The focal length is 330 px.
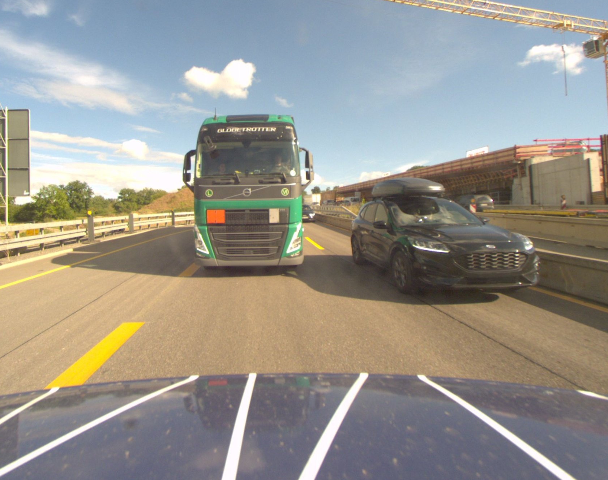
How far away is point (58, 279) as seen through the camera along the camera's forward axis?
7510 mm

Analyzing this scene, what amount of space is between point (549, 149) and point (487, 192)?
1255cm

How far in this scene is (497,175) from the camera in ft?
127

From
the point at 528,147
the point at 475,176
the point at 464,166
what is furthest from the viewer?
the point at 475,176

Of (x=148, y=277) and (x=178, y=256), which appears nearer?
(x=148, y=277)

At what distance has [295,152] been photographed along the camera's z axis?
7366 millimetres

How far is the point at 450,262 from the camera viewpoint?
5938mm

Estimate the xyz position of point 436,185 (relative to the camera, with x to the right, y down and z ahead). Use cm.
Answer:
(1843, -800, 5058)

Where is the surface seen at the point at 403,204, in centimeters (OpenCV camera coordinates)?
(213, -80, 771)

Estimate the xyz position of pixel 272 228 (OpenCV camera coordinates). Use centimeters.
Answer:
(-75, -26, 726)

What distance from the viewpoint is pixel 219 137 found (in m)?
6.73

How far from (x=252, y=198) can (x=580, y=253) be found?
31.4ft

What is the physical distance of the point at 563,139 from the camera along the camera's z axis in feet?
110

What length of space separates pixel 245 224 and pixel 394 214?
3.81 meters

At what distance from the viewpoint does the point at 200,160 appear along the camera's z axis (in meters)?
6.95

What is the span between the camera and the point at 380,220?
7.07m

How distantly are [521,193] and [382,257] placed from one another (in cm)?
3362

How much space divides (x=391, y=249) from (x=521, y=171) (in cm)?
3418

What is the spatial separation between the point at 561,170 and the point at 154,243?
3262cm

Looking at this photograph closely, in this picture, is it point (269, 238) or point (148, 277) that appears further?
point (148, 277)

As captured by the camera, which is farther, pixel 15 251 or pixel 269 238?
pixel 15 251

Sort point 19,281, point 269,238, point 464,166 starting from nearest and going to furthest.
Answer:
point 269,238 < point 19,281 < point 464,166

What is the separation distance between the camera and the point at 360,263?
27.1 feet
